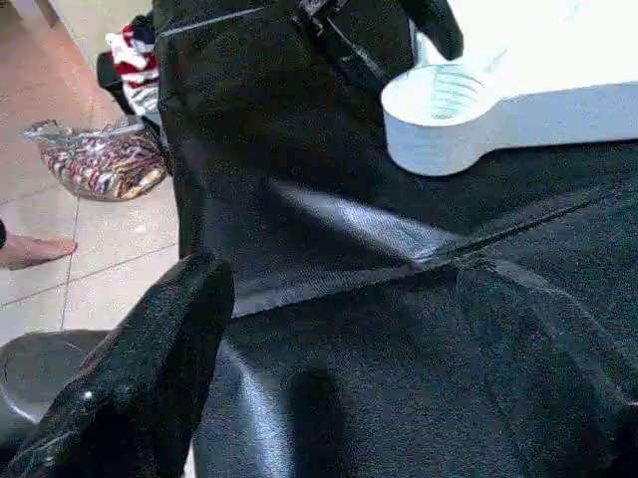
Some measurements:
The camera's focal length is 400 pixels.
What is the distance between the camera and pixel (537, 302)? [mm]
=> 72 mm
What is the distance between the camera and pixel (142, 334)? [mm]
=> 68 mm
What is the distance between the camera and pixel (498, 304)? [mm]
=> 81 mm
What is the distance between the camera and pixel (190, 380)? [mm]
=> 76 mm
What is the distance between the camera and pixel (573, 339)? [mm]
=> 64 mm
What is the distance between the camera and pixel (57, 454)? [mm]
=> 49 mm
